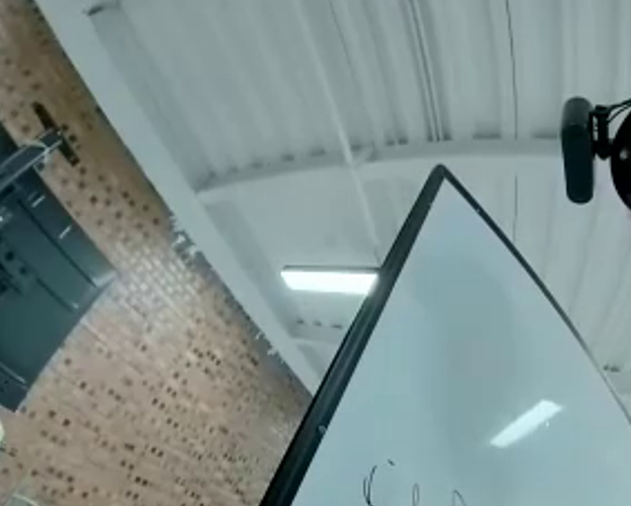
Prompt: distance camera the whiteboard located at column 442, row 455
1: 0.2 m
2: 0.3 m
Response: 2

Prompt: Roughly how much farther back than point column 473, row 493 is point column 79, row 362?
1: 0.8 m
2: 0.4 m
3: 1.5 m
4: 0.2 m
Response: 3

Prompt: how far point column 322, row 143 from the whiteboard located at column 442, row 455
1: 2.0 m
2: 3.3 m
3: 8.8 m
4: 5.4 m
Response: 1

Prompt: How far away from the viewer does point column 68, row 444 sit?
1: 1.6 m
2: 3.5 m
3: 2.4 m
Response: 1

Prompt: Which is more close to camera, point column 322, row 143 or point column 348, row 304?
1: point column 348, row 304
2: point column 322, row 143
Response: 2

